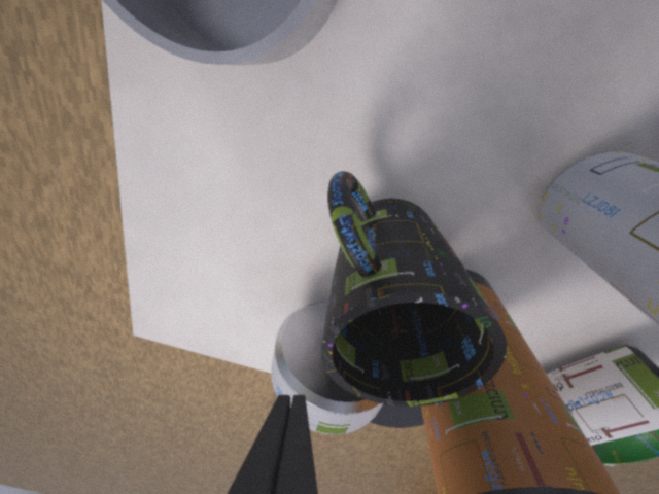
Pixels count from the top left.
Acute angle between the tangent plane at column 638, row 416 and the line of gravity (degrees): 63
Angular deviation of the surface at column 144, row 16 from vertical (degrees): 1
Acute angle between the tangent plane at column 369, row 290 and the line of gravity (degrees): 1
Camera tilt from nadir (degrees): 33
